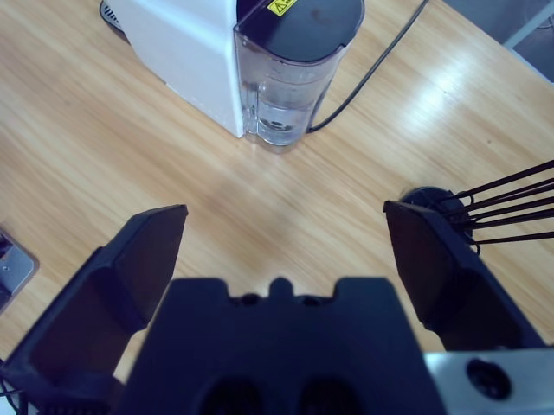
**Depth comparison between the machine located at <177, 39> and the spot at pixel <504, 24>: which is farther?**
The spot at pixel <504, 24>

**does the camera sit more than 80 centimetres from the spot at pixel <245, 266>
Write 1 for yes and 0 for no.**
0

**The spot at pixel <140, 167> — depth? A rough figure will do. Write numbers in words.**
Thirty-three centimetres

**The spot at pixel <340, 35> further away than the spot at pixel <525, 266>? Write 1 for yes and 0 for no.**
0

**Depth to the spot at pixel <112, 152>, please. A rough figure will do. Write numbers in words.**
Thirty-three centimetres

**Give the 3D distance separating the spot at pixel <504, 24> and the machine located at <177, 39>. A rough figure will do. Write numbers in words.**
Two hundred three centimetres

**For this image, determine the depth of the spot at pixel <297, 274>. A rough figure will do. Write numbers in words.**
Thirty-three centimetres

